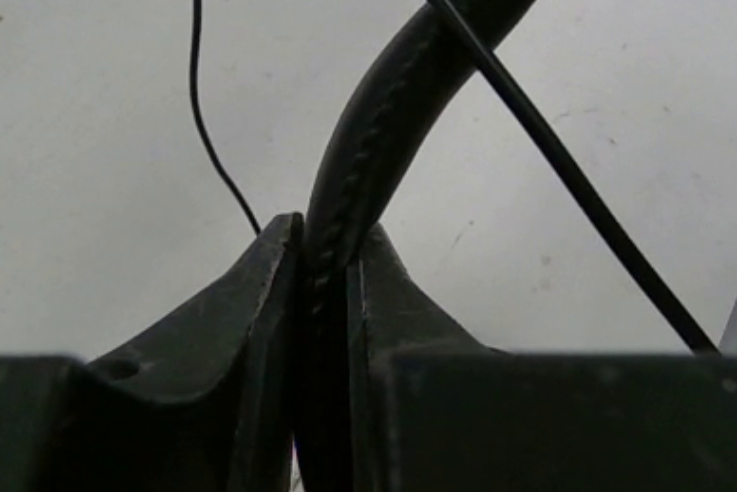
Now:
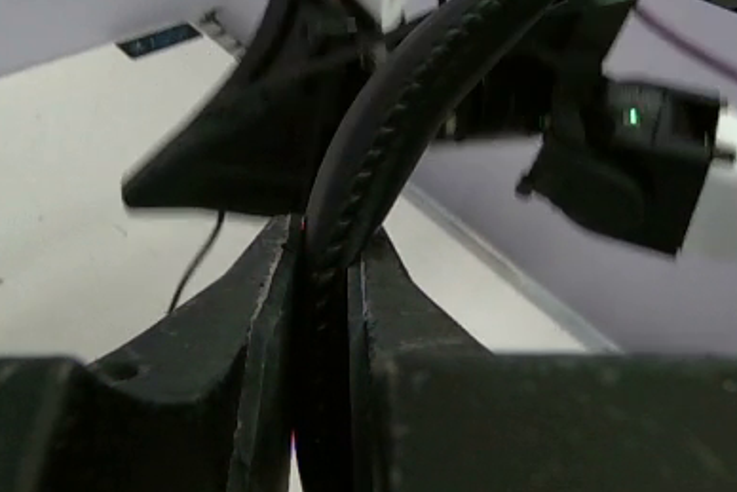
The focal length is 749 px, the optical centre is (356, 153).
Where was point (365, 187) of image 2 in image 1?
moved
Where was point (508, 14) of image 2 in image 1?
moved
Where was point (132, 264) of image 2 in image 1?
out of view
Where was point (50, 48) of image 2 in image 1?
out of view
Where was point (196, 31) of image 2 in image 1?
out of view
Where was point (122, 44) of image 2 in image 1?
out of view
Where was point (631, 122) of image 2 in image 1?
out of view
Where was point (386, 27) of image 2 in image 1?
out of view
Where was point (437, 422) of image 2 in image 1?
on the gripper
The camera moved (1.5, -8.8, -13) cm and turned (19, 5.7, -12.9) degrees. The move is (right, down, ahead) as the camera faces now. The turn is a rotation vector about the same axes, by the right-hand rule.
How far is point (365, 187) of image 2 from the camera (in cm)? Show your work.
In image 1: it moved, so can't triangulate
Depth ≈ 11.7 cm
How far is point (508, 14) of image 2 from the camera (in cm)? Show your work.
In image 1: it moved, so can't triangulate
Depth ≈ 12.4 cm
